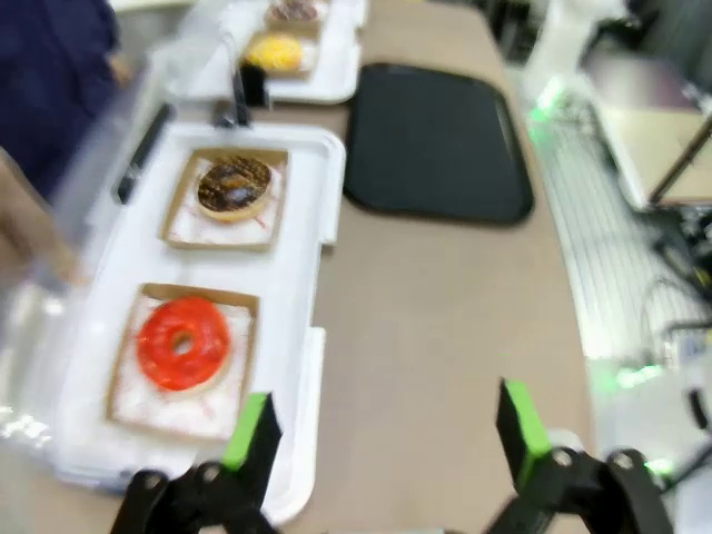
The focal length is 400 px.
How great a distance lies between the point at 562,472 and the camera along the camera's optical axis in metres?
0.082

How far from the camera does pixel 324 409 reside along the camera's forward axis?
359 millimetres

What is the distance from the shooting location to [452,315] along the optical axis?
0.420 m

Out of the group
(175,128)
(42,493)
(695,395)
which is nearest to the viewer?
(42,493)

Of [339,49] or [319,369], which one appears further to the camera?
[339,49]

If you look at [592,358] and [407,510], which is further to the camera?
[592,358]

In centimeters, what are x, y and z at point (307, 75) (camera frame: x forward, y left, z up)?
(59.1, 7.7, 31.7)

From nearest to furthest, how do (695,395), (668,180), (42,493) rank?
(42,493) → (695,395) → (668,180)

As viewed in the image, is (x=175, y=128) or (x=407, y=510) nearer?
(x=407, y=510)

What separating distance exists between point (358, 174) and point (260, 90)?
199 mm

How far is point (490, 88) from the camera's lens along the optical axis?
2.132 ft

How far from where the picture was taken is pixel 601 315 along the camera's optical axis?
1.930ft

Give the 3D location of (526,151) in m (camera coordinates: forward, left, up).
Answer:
(0.571, -0.266, 0.188)

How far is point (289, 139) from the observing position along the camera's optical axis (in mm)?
505

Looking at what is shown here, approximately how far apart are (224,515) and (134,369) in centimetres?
31.8

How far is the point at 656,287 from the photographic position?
0.615 m

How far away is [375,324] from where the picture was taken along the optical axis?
407mm

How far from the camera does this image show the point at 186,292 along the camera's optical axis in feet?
1.227

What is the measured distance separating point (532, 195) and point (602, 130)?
0.532 m

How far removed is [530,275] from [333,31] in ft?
1.982

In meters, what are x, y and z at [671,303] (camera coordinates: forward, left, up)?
(0.599, -0.599, -0.057)

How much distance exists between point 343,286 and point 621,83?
89.2cm

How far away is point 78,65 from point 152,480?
64.6cm
